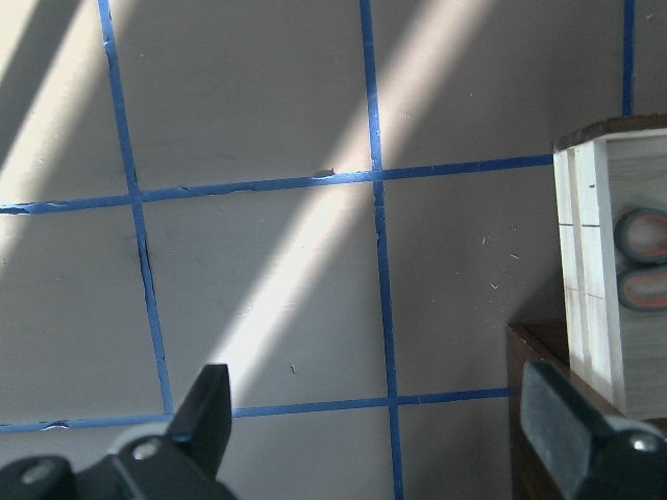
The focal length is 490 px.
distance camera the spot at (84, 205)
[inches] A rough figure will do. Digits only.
19

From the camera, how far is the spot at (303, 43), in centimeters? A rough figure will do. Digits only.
45

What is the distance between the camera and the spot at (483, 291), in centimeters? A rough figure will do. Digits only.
49

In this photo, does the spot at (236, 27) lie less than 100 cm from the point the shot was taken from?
Yes

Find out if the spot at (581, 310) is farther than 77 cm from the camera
No

